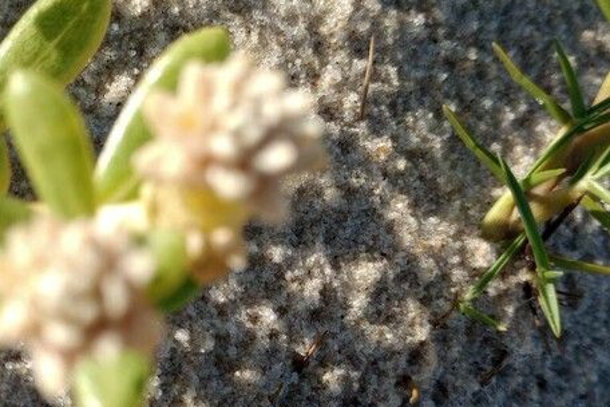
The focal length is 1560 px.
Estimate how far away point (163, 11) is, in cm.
26.0
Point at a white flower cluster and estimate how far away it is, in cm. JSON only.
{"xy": [225, 157], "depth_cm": 16.3}
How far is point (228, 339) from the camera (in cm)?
25.5
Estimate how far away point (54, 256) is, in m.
0.16
